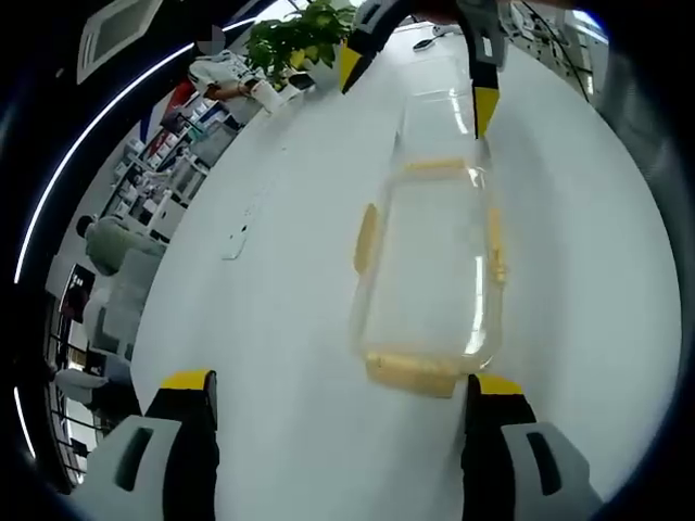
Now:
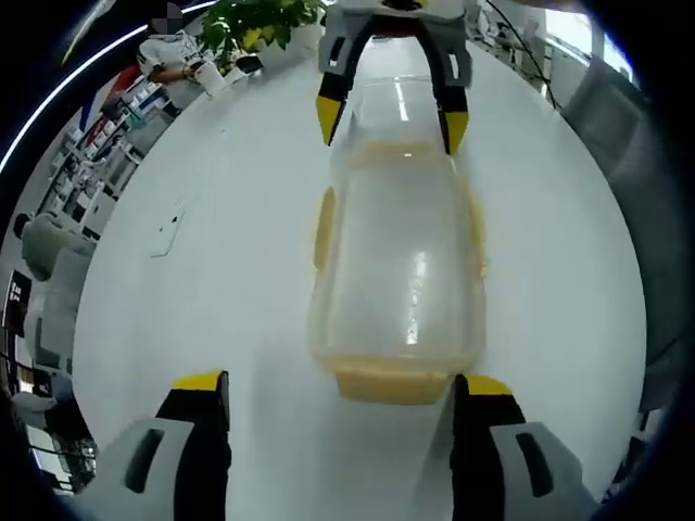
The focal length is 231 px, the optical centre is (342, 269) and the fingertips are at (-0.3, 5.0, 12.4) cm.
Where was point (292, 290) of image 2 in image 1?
[338, 292]
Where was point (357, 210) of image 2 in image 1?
[397, 221]
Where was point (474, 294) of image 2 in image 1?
[493, 299]
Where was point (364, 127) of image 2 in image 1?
[406, 144]
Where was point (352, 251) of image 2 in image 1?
[390, 259]
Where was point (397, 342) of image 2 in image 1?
[423, 340]
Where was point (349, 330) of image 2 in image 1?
[383, 328]
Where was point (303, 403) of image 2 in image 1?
[341, 394]
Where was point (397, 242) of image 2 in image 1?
[430, 251]
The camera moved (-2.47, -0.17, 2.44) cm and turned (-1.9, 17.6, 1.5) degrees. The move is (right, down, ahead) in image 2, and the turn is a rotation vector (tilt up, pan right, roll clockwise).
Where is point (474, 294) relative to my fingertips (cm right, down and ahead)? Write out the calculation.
Match in image 1: (493, 299)
Lens distortion: too large to triangulate
Depth by eye ≈ 12.9 cm
Right of the camera ≈ 8.4 cm
Down from the camera ≈ 1.6 cm
From the fingertips = (right, down, depth) - fingertips = (8.4, 1.6, 12.9) - (-0.3, 5.0, 12.4) = (8.7, -3.4, 0.5) cm
Would closing now pinch that exact spot? no
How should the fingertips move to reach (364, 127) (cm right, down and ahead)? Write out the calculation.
Match in image 1: (406, 144)
Lens distortion: too large to triangulate
Depth by eye ≈ 21.9 cm
Right of the camera ≈ 2.4 cm
Down from the camera ≈ -15.7 cm
From the fingertips = (right, down, depth) - fingertips = (2.4, -15.7, 21.9) - (-0.3, 5.0, 12.4) = (2.7, -20.7, 9.5) cm
Would closing now pinch that exact spot? no
